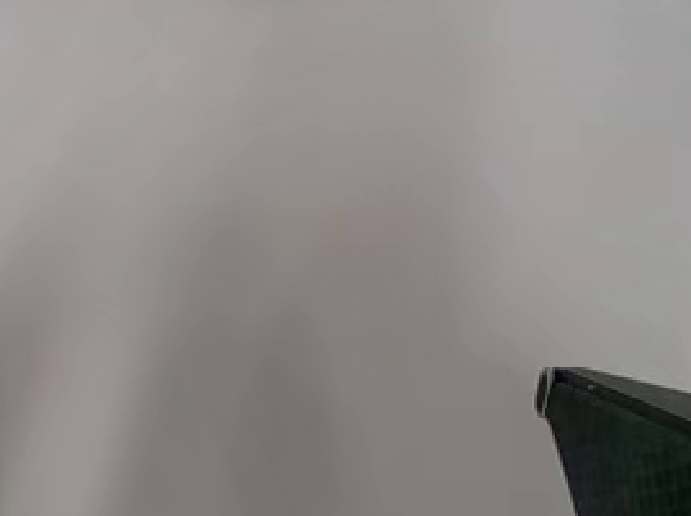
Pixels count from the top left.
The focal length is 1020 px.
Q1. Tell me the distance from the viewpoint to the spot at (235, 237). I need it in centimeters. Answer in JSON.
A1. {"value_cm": 17.6}

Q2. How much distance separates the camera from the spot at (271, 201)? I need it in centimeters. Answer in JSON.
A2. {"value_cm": 18.3}

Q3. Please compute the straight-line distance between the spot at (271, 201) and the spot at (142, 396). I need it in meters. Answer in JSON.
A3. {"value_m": 0.047}

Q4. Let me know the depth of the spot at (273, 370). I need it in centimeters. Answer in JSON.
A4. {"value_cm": 15.6}

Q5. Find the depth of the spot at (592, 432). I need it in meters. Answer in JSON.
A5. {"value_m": 0.099}

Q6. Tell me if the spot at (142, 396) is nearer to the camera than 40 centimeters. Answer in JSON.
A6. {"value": true}

